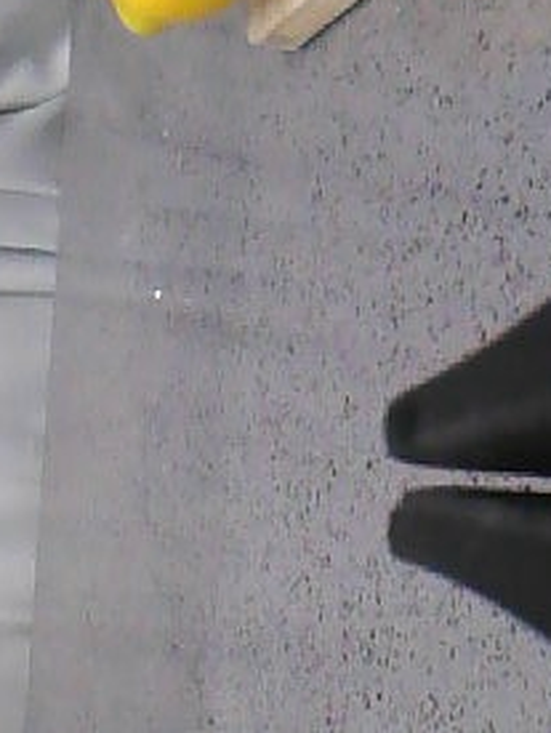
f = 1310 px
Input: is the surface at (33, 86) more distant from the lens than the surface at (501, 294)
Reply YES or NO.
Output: YES
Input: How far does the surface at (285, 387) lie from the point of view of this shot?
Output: Roughly 0.447m
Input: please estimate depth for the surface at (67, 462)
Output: Roughly 0.705m
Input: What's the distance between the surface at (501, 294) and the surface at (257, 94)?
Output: Roughly 0.194m
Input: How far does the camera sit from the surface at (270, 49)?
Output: Roughly 0.486m
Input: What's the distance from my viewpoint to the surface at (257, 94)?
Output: Roughly 0.496m
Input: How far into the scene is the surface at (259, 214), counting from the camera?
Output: Roughly 0.483m
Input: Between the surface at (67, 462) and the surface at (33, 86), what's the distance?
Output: Roughly 0.232m
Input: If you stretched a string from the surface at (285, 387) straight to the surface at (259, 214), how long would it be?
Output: Roughly 0.072m
